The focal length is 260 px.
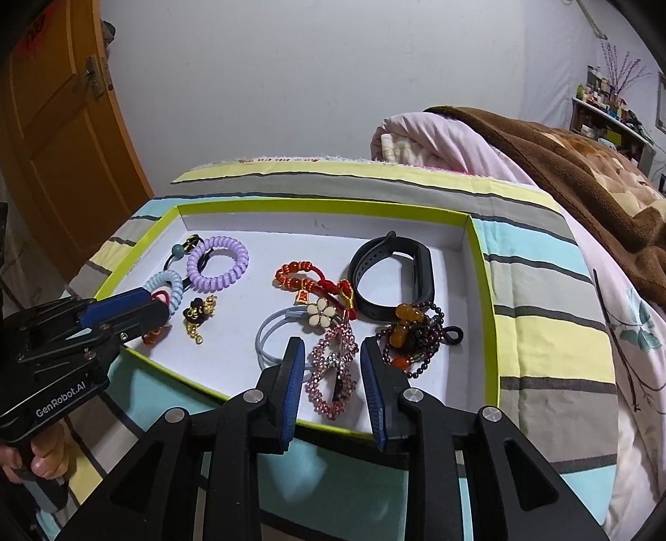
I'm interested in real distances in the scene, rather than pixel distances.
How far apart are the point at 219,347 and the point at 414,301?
4.81 inches

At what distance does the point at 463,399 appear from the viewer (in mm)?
113

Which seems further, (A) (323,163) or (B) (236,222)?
(A) (323,163)

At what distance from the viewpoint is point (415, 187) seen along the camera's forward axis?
26.1 cm

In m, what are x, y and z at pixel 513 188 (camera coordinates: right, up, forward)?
(0.214, 0.099, 0.247)

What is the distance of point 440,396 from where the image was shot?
0.117 metres

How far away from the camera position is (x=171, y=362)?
14.3 cm

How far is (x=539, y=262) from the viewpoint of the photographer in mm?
167

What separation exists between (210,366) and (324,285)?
0.088 metres

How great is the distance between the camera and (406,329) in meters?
0.129

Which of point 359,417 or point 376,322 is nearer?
point 359,417

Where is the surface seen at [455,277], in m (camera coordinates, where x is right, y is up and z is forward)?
(0.086, -0.005, 0.170)

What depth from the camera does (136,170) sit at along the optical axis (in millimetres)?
709

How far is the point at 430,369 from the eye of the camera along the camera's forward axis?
12.8 cm

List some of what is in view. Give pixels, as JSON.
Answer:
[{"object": "black band", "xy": [390, 271]}, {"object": "pink beaded bracelet", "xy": [333, 373]}]

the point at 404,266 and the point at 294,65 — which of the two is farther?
the point at 294,65

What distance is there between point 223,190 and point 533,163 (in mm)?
524

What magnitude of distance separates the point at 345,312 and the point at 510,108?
5.712ft
